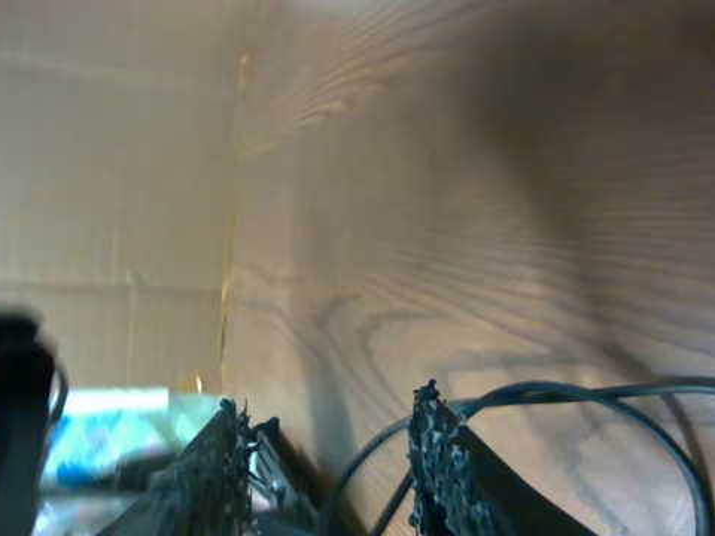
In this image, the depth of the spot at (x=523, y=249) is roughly 26.3 centimeters.
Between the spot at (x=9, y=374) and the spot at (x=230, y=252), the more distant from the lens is the spot at (x=230, y=252).
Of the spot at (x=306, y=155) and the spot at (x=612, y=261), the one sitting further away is the spot at (x=306, y=155).
